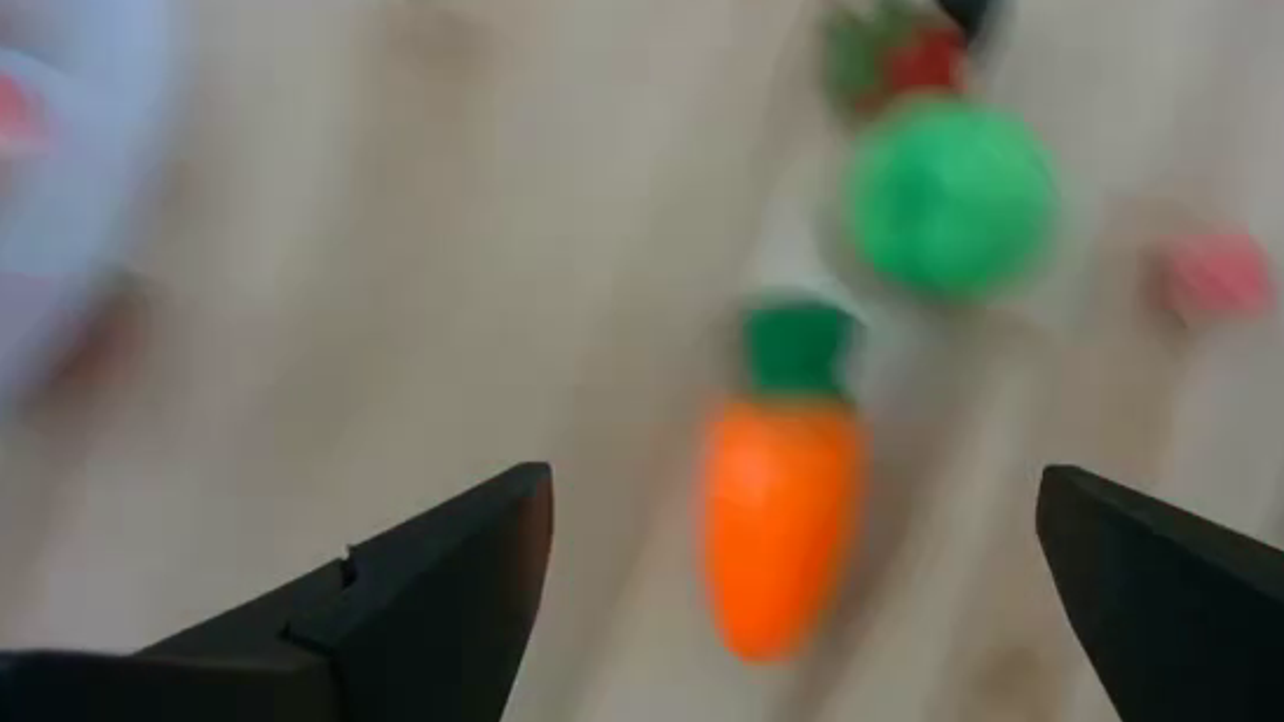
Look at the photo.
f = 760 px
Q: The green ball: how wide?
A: Roughly 5.2 centimetres.
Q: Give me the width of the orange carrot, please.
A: Roughly 3.8 centimetres.
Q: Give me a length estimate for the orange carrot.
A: Roughly 9.1 centimetres.
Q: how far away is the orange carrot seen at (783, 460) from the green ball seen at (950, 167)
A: Roughly 8.2 centimetres.
